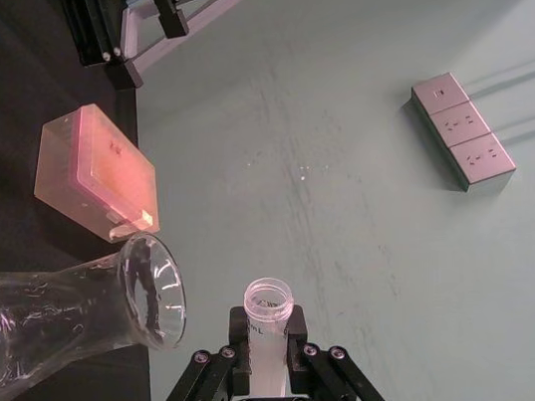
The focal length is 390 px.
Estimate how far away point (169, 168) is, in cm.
96.8
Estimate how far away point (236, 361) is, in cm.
13.5
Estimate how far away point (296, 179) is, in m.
0.854
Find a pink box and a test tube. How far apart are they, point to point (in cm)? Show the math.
Pink box: pixel (94, 177), depth ≈ 31.7 cm
Test tube: pixel (268, 301), depth ≈ 15.0 cm
Gap in the image plane ≈ 14.1 cm
Depth gap = 31.7 - 15.0 = 16.7 cm
Straight-line distance = √(gap in the image plane² + depth gap²) = √(14.1² + 16.7²) = 21.9 cm
